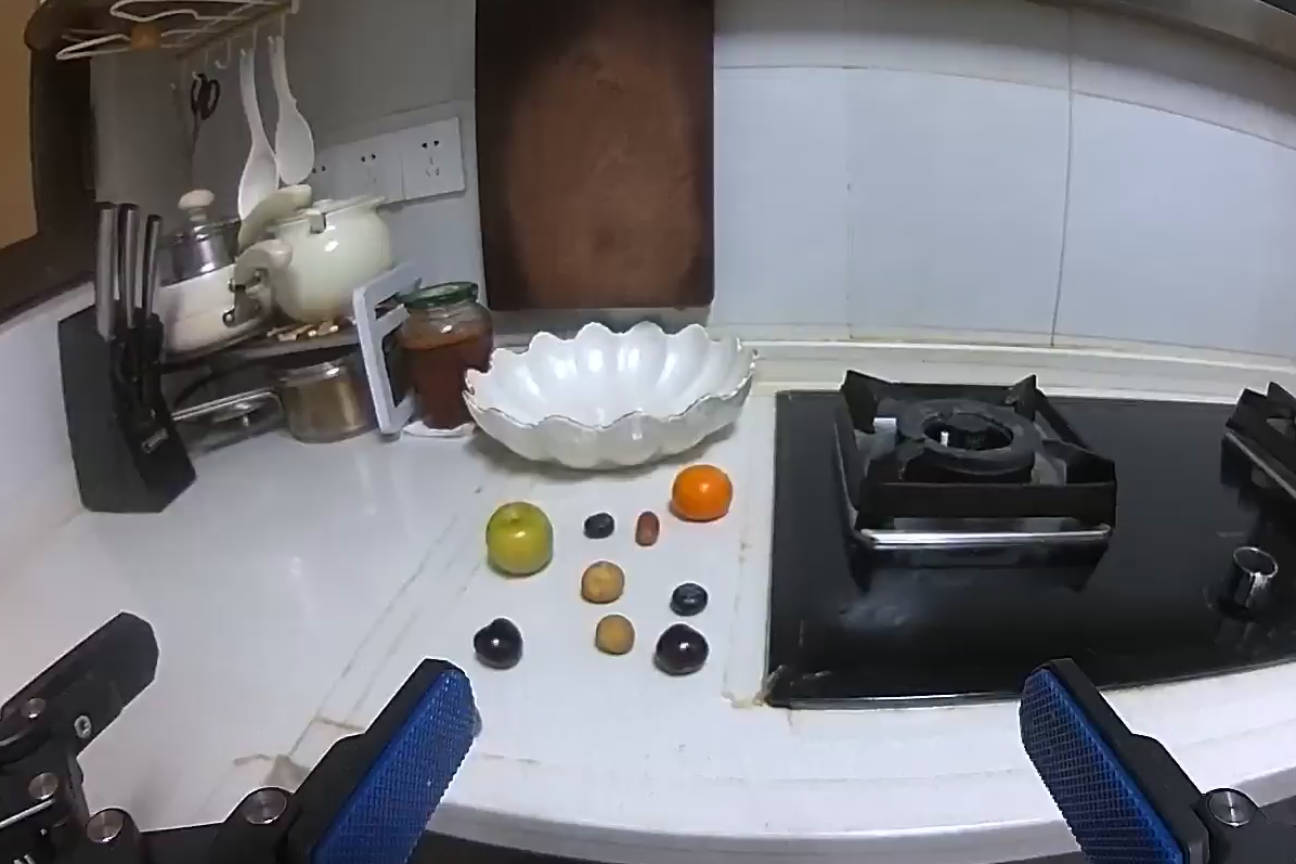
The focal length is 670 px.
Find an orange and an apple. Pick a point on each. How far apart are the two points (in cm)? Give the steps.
Orange: at (703, 494), depth ≈ 49.4 cm
Apple: at (519, 538), depth ≈ 42.6 cm
Gap in the image plane ≈ 12.2 cm
Depth gap = 49.4 - 42.6 = 6.8 cm
Straight-line distance = √(gap in the image plane² + depth gap²) = √(12.2² + 6.8²) = 14.0 cm
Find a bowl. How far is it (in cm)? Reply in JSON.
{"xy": [609, 397], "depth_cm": 71.0}
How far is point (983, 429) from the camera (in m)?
0.521
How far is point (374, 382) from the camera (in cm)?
60.5
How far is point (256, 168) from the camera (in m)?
0.579
